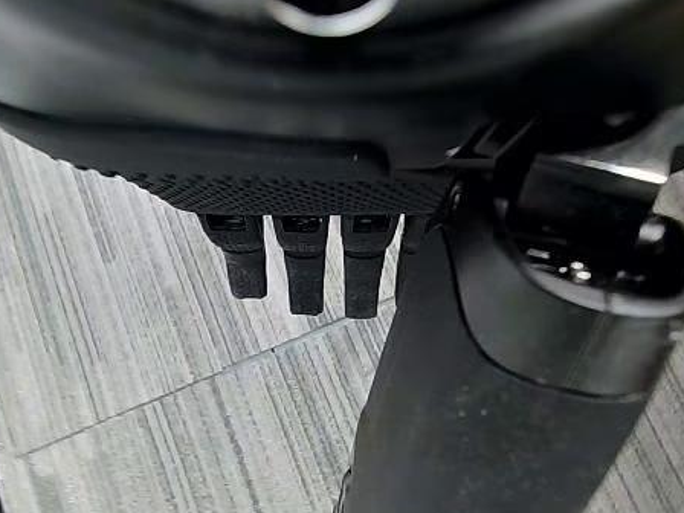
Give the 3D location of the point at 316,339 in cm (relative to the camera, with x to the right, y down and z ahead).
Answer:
(-3.4, 11.4, 62.1)

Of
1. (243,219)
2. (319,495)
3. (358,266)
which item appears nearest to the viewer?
(243,219)

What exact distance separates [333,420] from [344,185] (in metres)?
0.57

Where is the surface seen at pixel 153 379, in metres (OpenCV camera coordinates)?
(-0.263, 0.172, 0.633)

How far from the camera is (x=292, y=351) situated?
2.037 ft

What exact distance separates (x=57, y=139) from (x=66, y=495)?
0.73m

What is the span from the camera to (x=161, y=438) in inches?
24.13

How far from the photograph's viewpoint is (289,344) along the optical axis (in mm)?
624

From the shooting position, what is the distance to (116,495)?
23.69 inches

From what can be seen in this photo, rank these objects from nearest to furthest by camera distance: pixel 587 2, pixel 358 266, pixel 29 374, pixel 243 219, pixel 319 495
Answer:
pixel 587 2
pixel 243 219
pixel 358 266
pixel 319 495
pixel 29 374

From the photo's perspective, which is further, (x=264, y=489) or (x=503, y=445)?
(x=264, y=489)

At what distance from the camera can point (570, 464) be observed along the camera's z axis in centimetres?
5.9

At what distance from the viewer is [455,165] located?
0.213ft

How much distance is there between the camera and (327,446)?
0.59 meters

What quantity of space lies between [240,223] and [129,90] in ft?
0.23

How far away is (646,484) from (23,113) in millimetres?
670

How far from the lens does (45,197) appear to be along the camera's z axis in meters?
0.71

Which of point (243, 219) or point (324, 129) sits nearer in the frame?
point (324, 129)

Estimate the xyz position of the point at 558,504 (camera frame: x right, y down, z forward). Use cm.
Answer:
(3.0, 3.5, 6.2)

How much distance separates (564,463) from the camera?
59 mm

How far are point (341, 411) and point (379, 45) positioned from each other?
0.59m

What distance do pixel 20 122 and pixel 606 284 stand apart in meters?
0.08

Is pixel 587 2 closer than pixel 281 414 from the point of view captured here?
Yes
